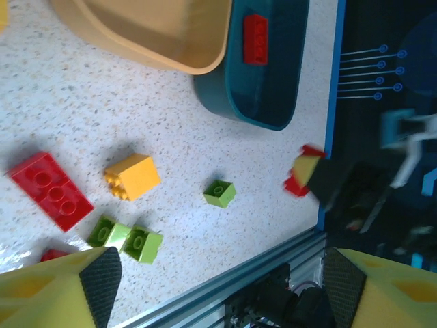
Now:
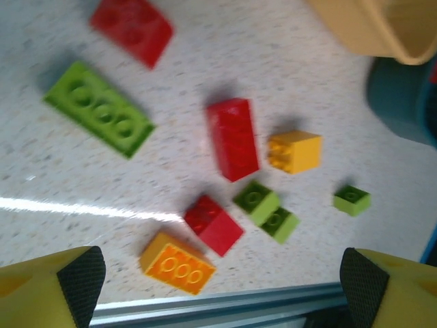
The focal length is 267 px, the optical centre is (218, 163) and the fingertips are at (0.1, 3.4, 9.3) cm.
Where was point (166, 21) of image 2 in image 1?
out of view
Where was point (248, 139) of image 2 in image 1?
[66, 187]
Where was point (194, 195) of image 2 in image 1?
[34, 255]
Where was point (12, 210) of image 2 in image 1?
out of view
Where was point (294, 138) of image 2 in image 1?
[122, 168]
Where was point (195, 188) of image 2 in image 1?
[33, 249]
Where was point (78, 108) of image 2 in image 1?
out of view
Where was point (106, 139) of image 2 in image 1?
out of view
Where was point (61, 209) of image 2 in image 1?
out of view
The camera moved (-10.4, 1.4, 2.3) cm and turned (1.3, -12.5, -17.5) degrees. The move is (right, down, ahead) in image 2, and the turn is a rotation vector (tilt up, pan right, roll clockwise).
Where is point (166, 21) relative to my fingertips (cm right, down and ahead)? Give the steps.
Same point in image 1: out of view, so can't triangulate
Estimated depth ≈ 16.8 cm
Right of the camera = (x − centre x) × depth ÷ focal length = (166 − 218) × 16.8 ÷ 267 = -3.3 cm
Down from the camera = (y − centre y) × depth ÷ focal length = (21 − 163) × 16.8 ÷ 267 = -8.9 cm
From the fingertips = (right, down, depth) − fingertips = (-3.3, -8.9, 16.8) − (0.1, 3.4, 9.3) = (-3.4, -12.3, 7.5) cm
Would the fingertips close on that exact spot? no
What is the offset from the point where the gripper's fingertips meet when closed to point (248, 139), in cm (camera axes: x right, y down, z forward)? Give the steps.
Same point in image 1: (66, 187)
Lens distortion: small
With the camera's turn undone = (66, 187) rotated by (-1.3, 12.5, 17.5) degrees = (134, 156)
Parallax in x = 134 − 248 = -114 px
Pixels from centre = 134 − 218 = -84 px
Depth = (focal length × move right − pixels from centre × move ahead) ÷ parallax = (267 × (-10.4) − (-84) × 2.3) ÷ (-114) = (-2776.8 − (-193.2)) ÷ (-114) = -2583.6 ÷ (-114) = 22.7 cm
Right of the camera = (x − centre x) × depth ÷ focal length = (248 − 218) × 22.7 ÷ 267 = 2.6 cm
Down from the camera = (y − centre y) × depth ÷ focal length = (139 − 163) × 22.7 ÷ 267 = -2.0 cm
From the fingertips = (right, down, depth) − fingertips = (2.6, -2.0, 22.7) − (0.1, 3.4, 9.3) = (2.5, -5.4, 13.4) cm
Would the fingertips close on that exact spot? no
